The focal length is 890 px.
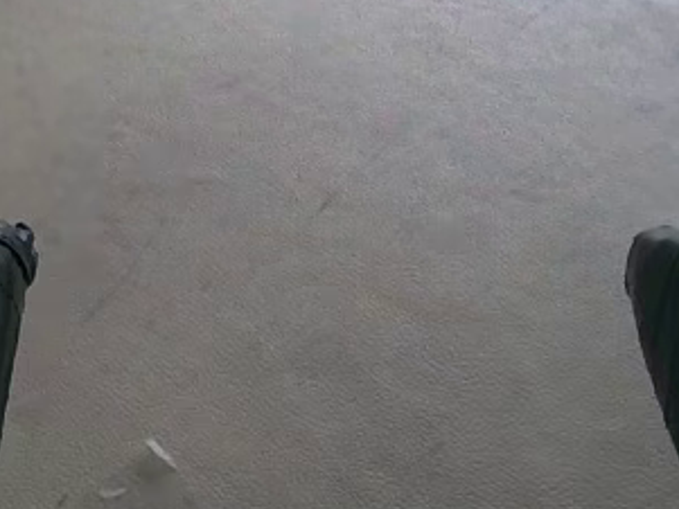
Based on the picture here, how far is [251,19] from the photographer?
0.181m

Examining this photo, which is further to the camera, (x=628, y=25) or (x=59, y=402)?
(x=628, y=25)

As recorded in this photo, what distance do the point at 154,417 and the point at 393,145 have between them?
67 millimetres

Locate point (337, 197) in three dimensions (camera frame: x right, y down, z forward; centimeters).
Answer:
(-0.1, -1.0, 15.3)

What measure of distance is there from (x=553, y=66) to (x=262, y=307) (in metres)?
0.083

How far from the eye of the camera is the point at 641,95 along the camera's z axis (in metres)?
0.177

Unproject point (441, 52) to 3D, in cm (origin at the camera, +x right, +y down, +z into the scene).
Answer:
(2.0, -4.1, 18.0)

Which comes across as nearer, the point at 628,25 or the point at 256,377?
the point at 256,377

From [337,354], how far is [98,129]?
0.062 metres

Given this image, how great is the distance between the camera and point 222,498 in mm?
117

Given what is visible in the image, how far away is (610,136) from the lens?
169 millimetres

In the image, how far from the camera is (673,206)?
0.158 m

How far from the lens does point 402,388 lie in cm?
13.0

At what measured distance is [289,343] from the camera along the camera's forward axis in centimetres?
13.3

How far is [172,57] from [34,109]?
0.029 m

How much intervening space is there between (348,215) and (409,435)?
0.041 m

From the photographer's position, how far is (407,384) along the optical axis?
0.428 ft

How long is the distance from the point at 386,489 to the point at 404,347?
0.074 feet

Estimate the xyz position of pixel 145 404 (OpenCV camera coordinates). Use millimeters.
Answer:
(-27, 21, 124)

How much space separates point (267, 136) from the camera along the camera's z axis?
160mm
